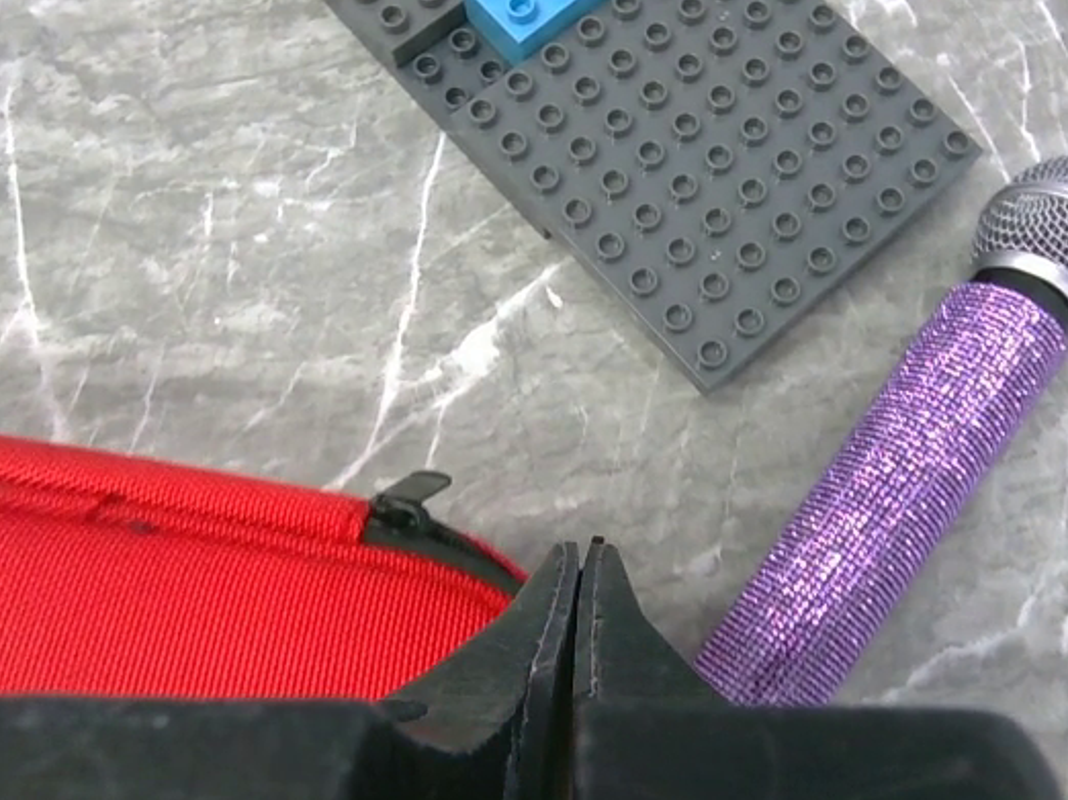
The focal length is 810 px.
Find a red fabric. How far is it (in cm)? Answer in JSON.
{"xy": [109, 575], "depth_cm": 16.6}
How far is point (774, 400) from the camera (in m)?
0.27
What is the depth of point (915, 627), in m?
0.26
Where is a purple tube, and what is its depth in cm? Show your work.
Position in the image: (981, 361)
Edges: (831, 466), (937, 539)
Size in the image = sqrt((937 - 831)^2 + (539 - 466)^2) = 129 px
Real size ≈ 3.6 cm
Depth = focal length * real size / size in the image = 810 * 3.6 / 129 = 22.6 cm
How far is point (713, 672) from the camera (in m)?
0.23
